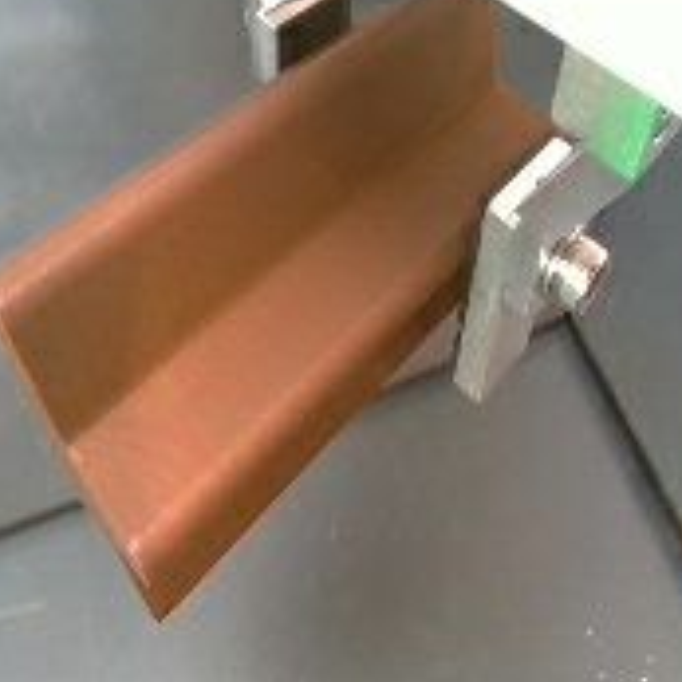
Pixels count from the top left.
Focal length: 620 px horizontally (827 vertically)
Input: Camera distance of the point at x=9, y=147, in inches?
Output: The point at x=9, y=147 sits about 9.7 in away.
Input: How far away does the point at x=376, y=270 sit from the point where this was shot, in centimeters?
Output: It's 12.3 cm away.
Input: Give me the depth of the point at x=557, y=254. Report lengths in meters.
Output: 0.110 m, roughly.
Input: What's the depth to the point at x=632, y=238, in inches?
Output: 11.8 in from the camera.
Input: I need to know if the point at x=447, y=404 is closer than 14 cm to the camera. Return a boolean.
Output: False
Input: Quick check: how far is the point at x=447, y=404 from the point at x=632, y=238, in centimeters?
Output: That's roughly 10.9 cm.
